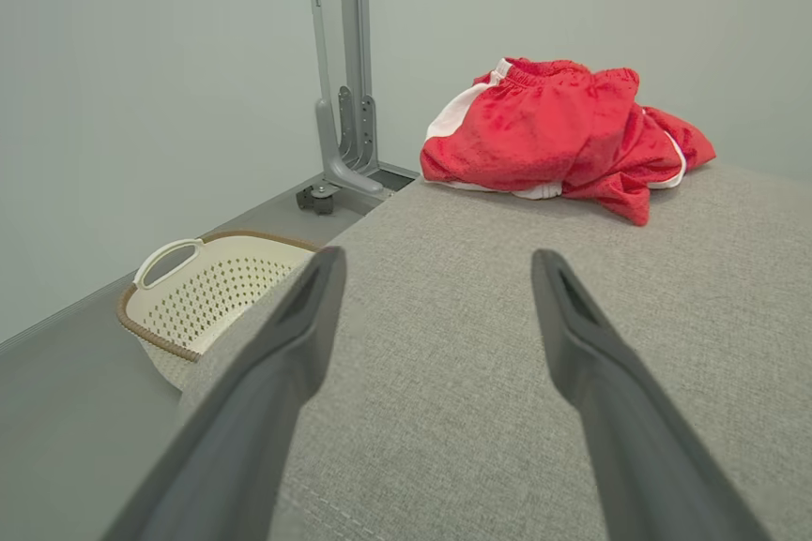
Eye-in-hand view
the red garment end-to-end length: 259 mm
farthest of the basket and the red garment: the basket
